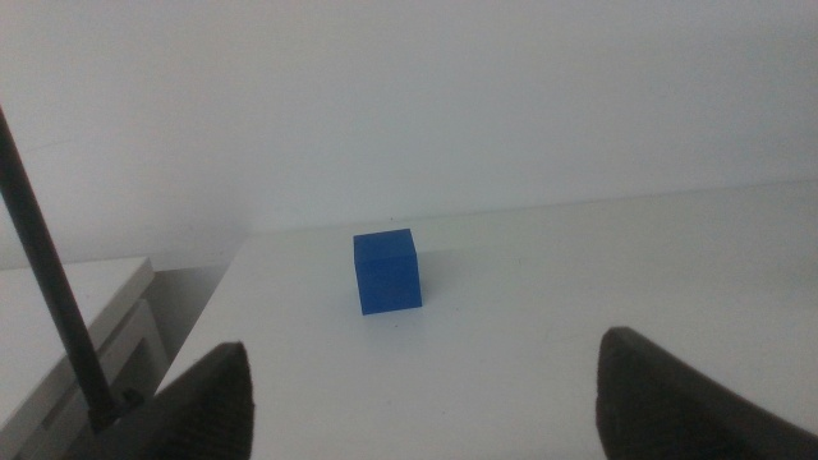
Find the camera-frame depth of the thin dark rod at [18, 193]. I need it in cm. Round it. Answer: 39 centimeters
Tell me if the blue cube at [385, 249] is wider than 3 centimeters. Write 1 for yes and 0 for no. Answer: 1
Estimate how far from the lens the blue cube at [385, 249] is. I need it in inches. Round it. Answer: 19 inches
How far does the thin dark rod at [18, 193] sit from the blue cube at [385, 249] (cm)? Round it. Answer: 26 centimeters
